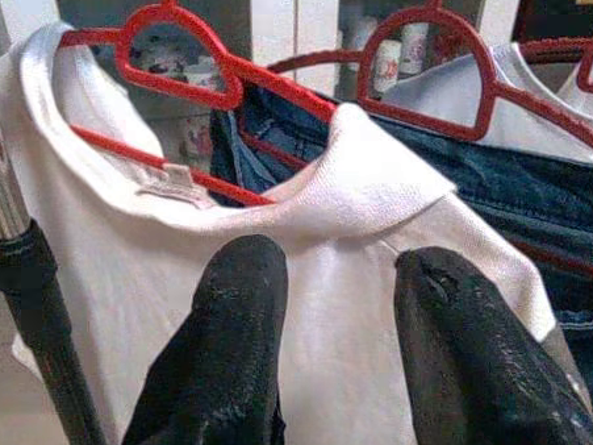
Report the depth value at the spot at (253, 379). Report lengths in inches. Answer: 2.5 in
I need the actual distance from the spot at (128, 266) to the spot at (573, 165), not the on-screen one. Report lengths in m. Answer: 0.229 m
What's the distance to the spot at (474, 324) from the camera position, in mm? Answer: 70 mm
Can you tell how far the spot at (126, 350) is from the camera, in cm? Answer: 33.6 cm
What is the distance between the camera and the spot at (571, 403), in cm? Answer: 6.0 cm
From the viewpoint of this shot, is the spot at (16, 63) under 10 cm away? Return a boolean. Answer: False
